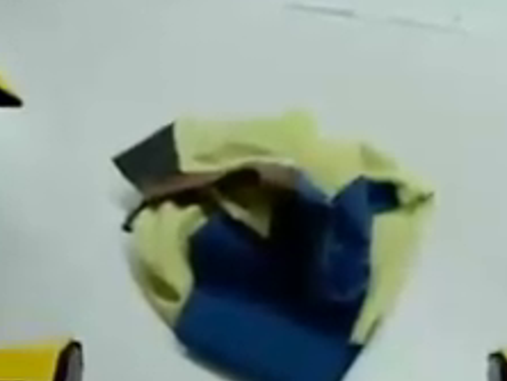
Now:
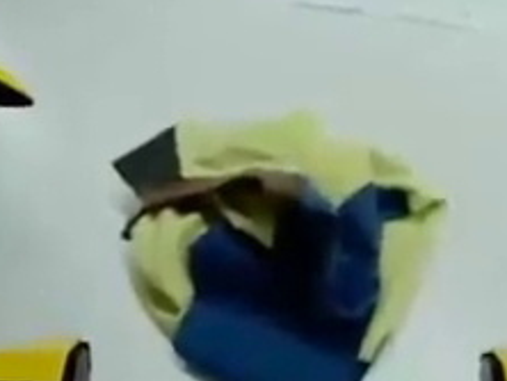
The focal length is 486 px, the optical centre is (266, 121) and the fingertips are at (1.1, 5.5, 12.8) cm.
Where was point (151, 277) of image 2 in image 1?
[153, 266]
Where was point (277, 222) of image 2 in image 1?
[273, 212]
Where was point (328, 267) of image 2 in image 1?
[321, 255]
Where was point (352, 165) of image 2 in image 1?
[345, 159]
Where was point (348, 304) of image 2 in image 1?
[340, 290]
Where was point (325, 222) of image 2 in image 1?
[319, 212]
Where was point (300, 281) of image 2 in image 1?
[295, 268]
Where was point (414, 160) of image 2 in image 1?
[403, 156]
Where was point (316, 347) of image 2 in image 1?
[310, 330]
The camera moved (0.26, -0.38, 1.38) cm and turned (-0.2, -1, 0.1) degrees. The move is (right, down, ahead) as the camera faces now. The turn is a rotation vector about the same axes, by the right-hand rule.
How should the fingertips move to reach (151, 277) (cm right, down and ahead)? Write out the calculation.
Match in image 1: (153, 266)
Lens distortion: too large to triangulate
Depth ≈ 28.0 cm
Right of the camera ≈ -7.0 cm
Down from the camera ≈ 9.5 cm
From the fingertips = (right, down, depth) - fingertips = (-7.0, 9.5, 28.0) - (1.1, 5.5, 12.8) = (-8.1, 4.0, 15.2) cm
If I closed now, would that point be between the fingertips? no
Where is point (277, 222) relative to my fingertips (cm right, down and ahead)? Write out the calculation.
Match in image 1: (273, 212)
Lens distortion: small
Corrected for the turn = (273, 212) rotated by (0.2, 1, -0.1) degrees = (282, 210)
Parallax in y = 210 - 222 = -12 px
Pixels from centre = 210 - 121 = 89 px
Depth = (focal length · move down - pixels from centre · move ahead) / parallax = (486 · (-0.38) - 89 · 1.38) / (-12) = (-184.68 - 122.82) / (-12) = -307.5 / (-12) = 25.6 cm
Right of the camera = (x - centre x) · depth / focal length = (277 - 266) · 25.6 / 486 = 0.6 cm
Down from the camera = (y - centre y) · depth / focal length = (222 - 121) · 25.6 / 486 = 5.3 cm
From the fingertips = (right, down, depth) - fingertips = (0.6, 5.3, 25.6) - (1.1, 5.5, 12.8) = (-0.5, -0.2, 12.8) cm
If I closed now, would that point be between the fingertips? no
